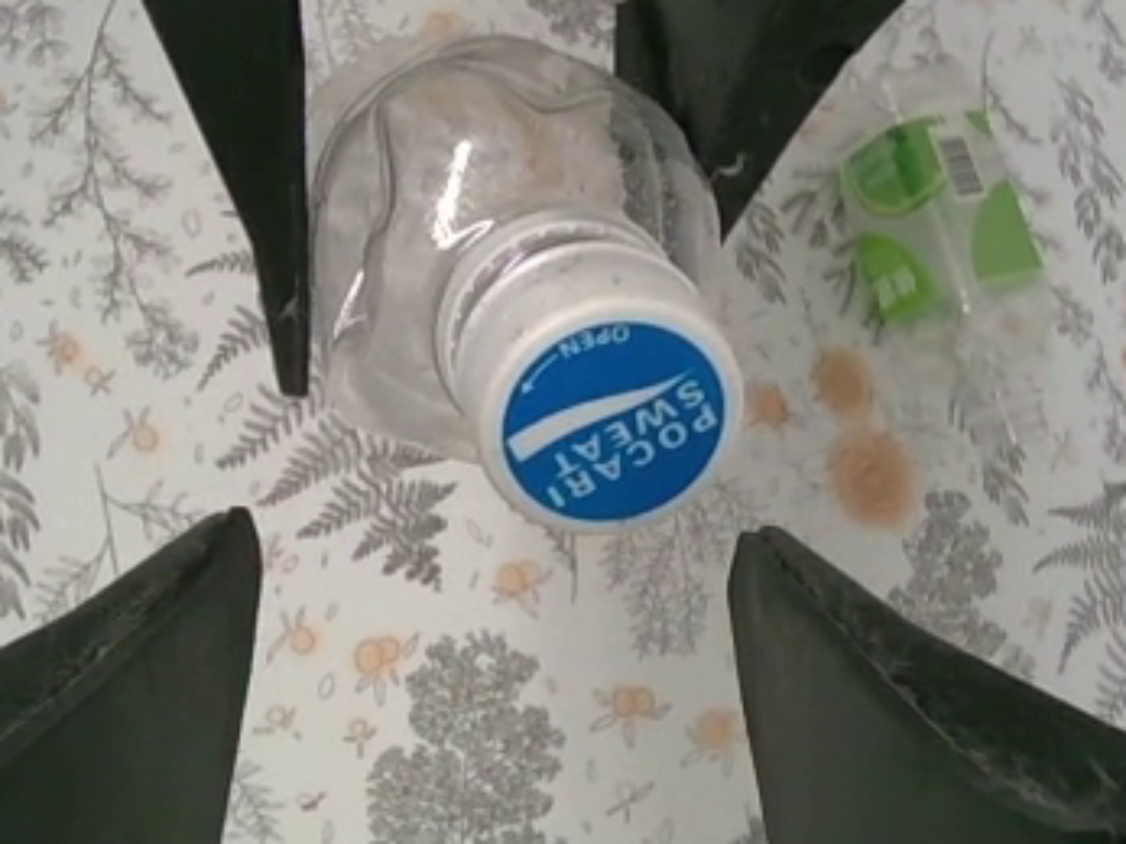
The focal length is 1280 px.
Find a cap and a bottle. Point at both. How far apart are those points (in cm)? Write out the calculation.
Cap: pixel (588, 371), depth ≈ 13.3 cm
Bottle: pixel (517, 235), depth ≈ 14.8 cm
Gap in the image plane ≈ 1.7 cm
Depth gap = 14.8 - 13.3 = 1.5 cm
Distance = √(gap in the image plane² + depth gap²) = √(1.7² + 1.5²) = 2.3 cm
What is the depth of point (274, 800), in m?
0.42
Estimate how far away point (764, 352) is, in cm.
53.2
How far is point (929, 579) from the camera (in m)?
0.53
